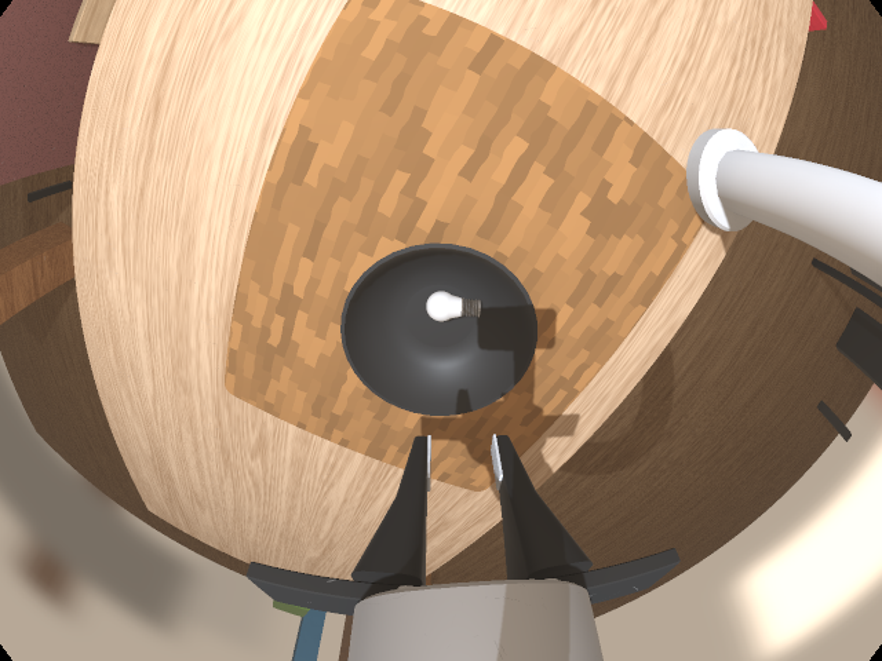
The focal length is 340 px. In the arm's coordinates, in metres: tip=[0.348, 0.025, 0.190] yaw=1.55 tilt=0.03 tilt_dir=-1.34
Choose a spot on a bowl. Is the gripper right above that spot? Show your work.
Bowl: at (433, 350)
Going straight down, the gripper lands at: (457, 313)
Gap right in the picture ≈ -0.019 m
Gap up in the picture ≈ -0.044 m
Picture right, in the arm's axes = (cos(yaw), sin(yaw)) = (cos(1.55), sin(1.55)) = (0.021, 1.000)
Picture up, in the arm's axes = (-sin(yaw), cos(yaw)) = (-1.000, 0.021)
Move = gap right · picture right + gap up · picture up = -0.019 · (0.021, 1.000) + (-0.044) · (-1.000, 0.021) = (0.044, -0.020) m
New position = tip + move = (0.348, 0.025) + (0.044, -0.020) = (0.392, 0.005) m
Distance to move = √(0.044² + (-0.020)²) = 0.048 m
Lined up (within 0.02 m)? 0.048 ≥ 0.02, so no
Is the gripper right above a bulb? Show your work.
Bulb: at (451, 306)
Going straight down, the gripper lands at: (457, 313)
Gap right in the picture ≈ -0.005 m
Gap up in the picture ≈ 0.006 m
Picture right, in the arm's axes = (cos(yaw), sin(yaw)) = (cos(1.55), sin(1.55)) = (0.021, 1.000)
Picture up, in the arm's axes = (-sin(yaw), cos(yaw)) = (-1.000, 0.021)
Move = gap right · picture right + gap up · picture up = -0.005 · (0.021, 1.000) + 0.006 · (-1.000, 0.021) = (-0.006, -0.005) m
New position = tip + move = (0.348, 0.025) + (-0.006, -0.005) = (0.342, 0.020) m
Distance to move = √((-0.006)² + (-0.005)²) = 0.008 m
Lined up (within 0.02 m)? 0.008 < 0.02, so yes
